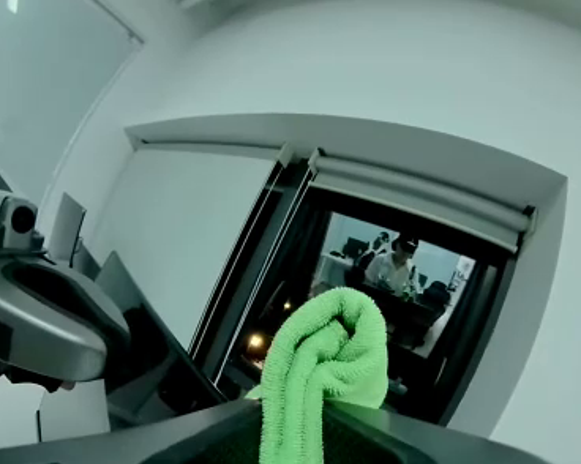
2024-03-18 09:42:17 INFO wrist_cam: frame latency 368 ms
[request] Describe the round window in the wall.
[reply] The window isn't round; it's rectangular.
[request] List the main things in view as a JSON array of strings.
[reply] ["towel", "window", "roller blinds", "wall", "monitor", "robot gripper", "reflection of a person"]
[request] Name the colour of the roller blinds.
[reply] White.
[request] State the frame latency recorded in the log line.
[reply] 368 ms
[request] is the cloth at pixel x=321, y=393 more distant from the lens than point x=169, y=209
[reply] No
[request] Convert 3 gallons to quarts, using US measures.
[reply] Three US gallons is 12 quarts.
